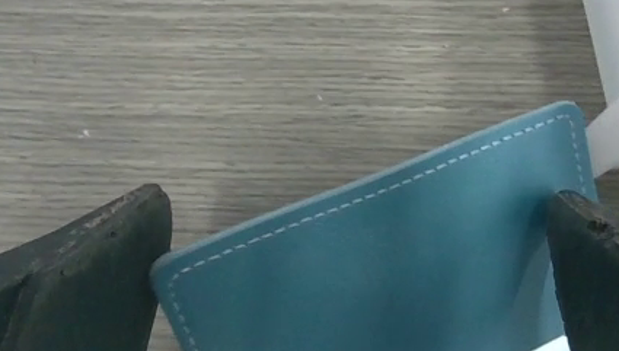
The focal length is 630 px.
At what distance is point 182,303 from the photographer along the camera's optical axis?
131 millimetres

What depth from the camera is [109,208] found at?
0.135 meters

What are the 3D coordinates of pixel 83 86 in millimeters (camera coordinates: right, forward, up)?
(-70, 201, 28)

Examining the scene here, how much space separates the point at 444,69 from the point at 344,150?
0.040 m

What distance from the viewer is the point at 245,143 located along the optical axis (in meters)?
0.191

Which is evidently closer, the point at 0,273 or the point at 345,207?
the point at 0,273

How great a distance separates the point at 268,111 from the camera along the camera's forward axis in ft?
0.631

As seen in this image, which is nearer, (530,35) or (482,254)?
(482,254)

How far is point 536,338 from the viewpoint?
147 mm

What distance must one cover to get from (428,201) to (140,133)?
0.328 ft

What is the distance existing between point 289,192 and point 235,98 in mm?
35

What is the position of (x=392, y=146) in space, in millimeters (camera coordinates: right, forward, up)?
(25, 186, 9)

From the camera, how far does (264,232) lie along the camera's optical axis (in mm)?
129

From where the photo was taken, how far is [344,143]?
0.187 m

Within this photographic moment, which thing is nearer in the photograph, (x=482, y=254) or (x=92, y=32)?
(x=482, y=254)

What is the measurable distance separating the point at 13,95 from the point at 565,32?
174 millimetres

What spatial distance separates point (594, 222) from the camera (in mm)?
118
